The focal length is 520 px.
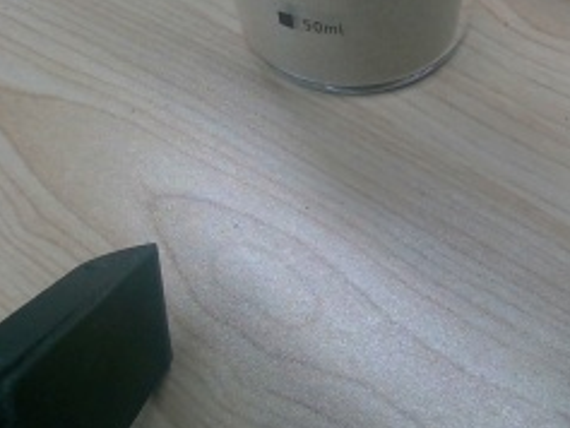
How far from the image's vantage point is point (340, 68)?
11.6 cm

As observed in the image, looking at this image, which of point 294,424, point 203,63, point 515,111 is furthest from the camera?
point 203,63

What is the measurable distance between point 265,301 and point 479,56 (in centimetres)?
7.8

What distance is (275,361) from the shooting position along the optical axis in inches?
3.74

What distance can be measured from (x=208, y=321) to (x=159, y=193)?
32 millimetres

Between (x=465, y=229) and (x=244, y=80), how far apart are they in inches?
2.52

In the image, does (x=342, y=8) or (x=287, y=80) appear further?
(x=287, y=80)

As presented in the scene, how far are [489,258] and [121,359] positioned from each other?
0.219ft

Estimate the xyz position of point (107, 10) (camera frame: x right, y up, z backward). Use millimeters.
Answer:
(-46, 53, -148)

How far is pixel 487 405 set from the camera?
0.085m

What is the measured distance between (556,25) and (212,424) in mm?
121

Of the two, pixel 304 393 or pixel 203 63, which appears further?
pixel 203 63

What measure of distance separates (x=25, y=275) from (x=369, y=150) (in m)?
0.074

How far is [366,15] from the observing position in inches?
4.06

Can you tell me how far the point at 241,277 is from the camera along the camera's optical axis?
10.4 centimetres

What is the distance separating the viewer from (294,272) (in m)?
0.103

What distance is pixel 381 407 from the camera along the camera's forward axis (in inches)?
3.46

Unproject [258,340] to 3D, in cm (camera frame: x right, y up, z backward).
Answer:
(-0.4, -2.3, -9.8)

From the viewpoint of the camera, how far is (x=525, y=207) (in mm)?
102

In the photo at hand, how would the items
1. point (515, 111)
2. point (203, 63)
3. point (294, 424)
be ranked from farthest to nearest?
point (203, 63) → point (515, 111) → point (294, 424)

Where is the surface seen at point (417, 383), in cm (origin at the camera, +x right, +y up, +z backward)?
(2.3, -3.0, -8.9)

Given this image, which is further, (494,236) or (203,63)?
(203,63)

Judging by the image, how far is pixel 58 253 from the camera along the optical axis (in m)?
0.114
